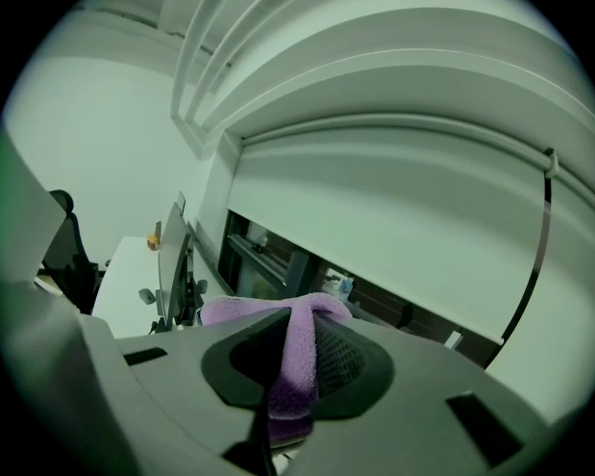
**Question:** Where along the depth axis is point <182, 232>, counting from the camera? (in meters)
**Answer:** approx. 0.366 meters

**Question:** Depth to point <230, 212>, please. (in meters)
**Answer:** approx. 1.264 meters

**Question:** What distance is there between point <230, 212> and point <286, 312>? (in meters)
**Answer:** approx. 1.347 meters

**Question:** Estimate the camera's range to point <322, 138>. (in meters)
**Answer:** approx. 0.617 meters

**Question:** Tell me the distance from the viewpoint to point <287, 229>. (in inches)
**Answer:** approx. 28.0 inches

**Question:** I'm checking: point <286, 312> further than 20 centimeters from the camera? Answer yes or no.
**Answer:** no

